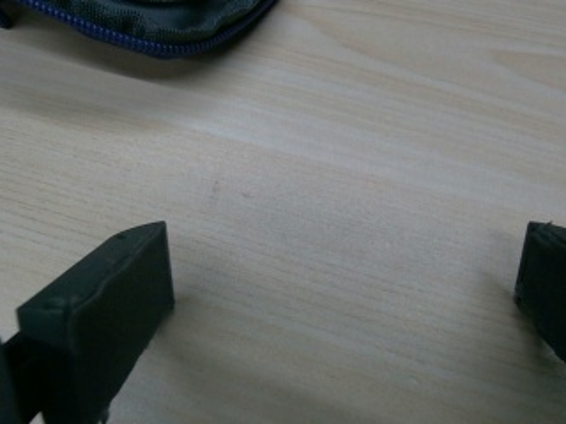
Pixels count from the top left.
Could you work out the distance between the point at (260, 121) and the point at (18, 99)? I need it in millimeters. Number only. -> 88
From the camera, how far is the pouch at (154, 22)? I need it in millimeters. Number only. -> 125
